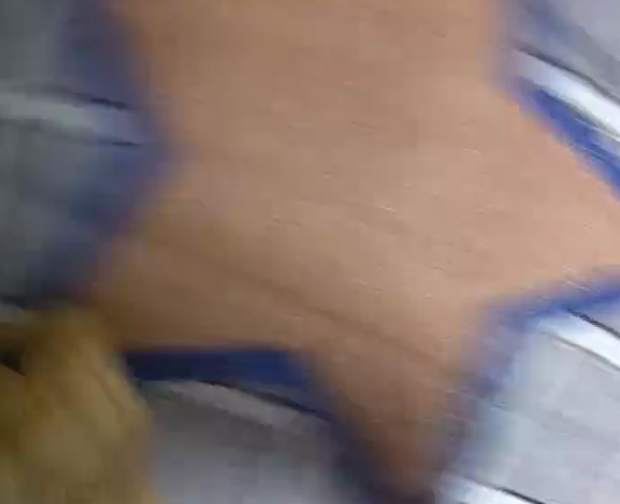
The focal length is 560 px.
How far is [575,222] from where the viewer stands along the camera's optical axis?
96mm

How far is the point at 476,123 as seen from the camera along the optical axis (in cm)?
9.2

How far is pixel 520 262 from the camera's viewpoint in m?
0.096

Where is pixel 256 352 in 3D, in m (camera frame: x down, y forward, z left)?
(0.017, 0.095, 0.009)

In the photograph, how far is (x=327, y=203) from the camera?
0.303 ft

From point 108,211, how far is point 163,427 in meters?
0.040

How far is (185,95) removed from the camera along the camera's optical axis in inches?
3.47

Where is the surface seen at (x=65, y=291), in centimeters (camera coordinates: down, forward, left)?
(0.6, 9.0, 4.2)

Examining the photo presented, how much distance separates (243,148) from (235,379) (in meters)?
0.039

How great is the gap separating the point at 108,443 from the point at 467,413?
0.213 feet

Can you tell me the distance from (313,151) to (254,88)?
0.014 m

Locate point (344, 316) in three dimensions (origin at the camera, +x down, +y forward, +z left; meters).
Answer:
(0.011, 0.095, -0.006)

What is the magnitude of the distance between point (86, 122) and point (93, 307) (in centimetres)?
3.2

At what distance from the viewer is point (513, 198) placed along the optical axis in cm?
9.4

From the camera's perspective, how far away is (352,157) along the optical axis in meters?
0.092

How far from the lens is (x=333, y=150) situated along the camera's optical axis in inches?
3.59

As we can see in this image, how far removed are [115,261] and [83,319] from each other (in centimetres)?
1.1

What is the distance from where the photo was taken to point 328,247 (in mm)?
93
